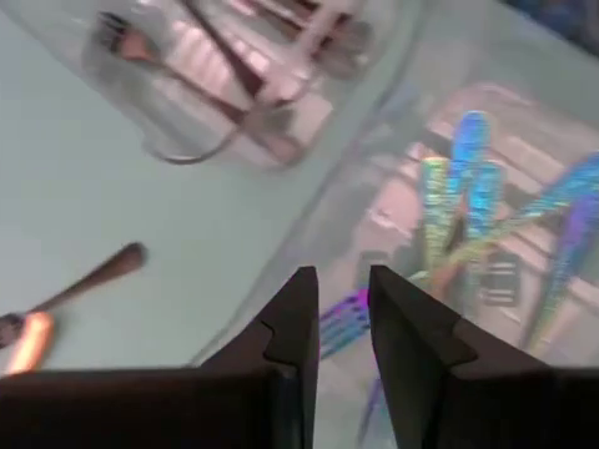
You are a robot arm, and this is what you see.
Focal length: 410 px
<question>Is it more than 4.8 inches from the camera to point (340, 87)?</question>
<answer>Yes.</answer>
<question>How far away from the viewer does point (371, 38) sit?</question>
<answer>10.2 inches.</answer>
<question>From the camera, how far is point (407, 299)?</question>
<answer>3.3 inches.</answer>
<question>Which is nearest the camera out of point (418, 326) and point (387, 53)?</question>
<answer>Point (418, 326).</answer>
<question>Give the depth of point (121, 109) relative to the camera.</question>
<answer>12.8 inches.</answer>
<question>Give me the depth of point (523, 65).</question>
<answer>9.1 inches.</answer>
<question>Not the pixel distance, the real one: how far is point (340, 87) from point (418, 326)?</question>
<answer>8.7 inches.</answer>
